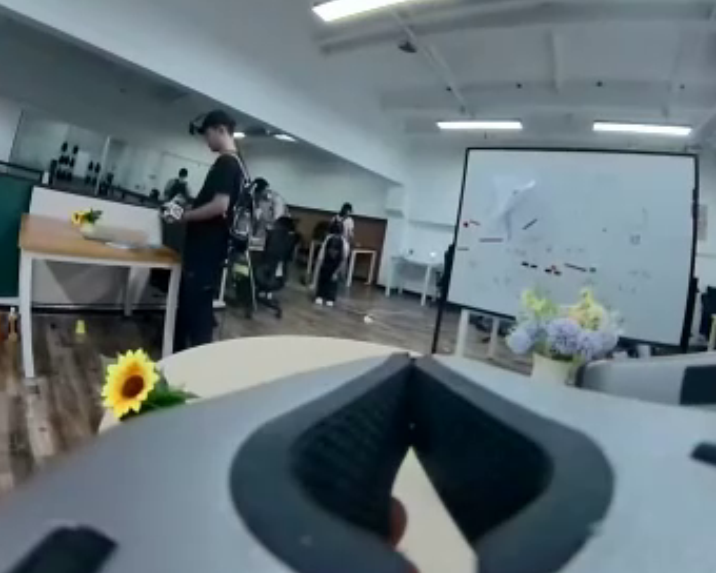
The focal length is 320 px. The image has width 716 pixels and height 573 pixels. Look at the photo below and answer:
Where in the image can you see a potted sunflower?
(129, 384)

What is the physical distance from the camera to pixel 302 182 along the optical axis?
5.411 metres

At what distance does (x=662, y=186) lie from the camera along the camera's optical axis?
952 mm

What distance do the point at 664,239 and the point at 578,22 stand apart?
85.71 inches

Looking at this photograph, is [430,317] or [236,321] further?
[430,317]

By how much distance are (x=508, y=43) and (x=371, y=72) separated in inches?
77.49

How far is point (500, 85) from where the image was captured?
3.255 metres

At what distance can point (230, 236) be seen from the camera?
6.194 feet

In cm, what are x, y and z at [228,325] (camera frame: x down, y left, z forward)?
(38.9, 120.0, 301.2)

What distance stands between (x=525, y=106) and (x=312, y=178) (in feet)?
11.927

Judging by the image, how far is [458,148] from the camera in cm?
435.8

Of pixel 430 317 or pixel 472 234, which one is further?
pixel 430 317

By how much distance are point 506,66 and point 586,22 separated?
132.6 centimetres

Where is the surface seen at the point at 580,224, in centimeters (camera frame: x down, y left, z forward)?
(-23.8, -100.3, 120.6)

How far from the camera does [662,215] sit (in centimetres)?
97.3

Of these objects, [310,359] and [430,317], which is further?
[430,317]

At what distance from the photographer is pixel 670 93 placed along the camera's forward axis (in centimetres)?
212.2

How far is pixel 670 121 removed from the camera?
2385 mm
